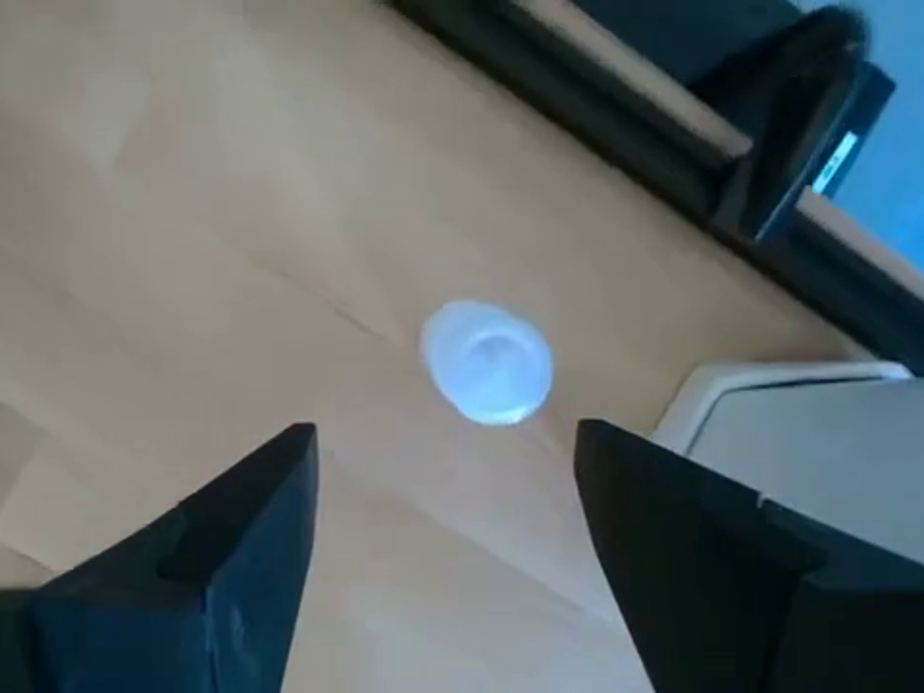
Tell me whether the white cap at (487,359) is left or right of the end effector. Right.
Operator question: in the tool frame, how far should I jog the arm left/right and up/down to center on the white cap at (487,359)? Right: 1.0in, down: 1.4in.
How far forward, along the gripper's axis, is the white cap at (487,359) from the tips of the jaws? 5.0in.
